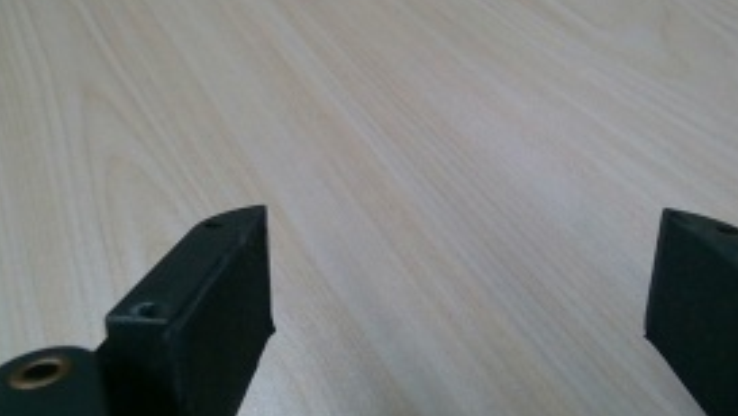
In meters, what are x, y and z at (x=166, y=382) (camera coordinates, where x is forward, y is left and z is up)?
(0.068, 0.023, -0.020)

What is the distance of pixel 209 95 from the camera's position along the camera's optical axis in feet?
0.695

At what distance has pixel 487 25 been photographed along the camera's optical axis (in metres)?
0.206

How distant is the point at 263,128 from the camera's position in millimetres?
197

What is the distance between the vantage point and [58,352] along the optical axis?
0.226ft

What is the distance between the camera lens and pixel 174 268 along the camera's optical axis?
7.9 centimetres

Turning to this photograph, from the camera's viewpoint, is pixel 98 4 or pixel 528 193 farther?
pixel 98 4

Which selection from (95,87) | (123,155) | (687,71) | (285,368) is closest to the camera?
(285,368)

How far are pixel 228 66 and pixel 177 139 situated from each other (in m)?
0.037

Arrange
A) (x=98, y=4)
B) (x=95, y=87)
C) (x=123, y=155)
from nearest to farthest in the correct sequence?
(x=123, y=155)
(x=95, y=87)
(x=98, y=4)

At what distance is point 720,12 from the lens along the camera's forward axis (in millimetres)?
189

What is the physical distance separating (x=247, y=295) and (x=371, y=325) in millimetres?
65

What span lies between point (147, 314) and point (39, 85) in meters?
0.204

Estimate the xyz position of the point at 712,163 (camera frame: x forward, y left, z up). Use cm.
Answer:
(15.6, -9.5, 1.2)

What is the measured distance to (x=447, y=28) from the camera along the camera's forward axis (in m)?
0.209

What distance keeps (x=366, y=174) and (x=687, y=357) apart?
109 millimetres

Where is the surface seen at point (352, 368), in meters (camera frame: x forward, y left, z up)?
(0.143, 0.004, -0.039)

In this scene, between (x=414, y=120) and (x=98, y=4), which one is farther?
(x=98, y=4)

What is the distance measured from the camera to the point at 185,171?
192 millimetres

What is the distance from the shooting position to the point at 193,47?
230 millimetres

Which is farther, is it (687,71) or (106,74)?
(106,74)

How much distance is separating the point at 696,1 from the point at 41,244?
0.751 feet

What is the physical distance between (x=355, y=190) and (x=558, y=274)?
2.47 inches
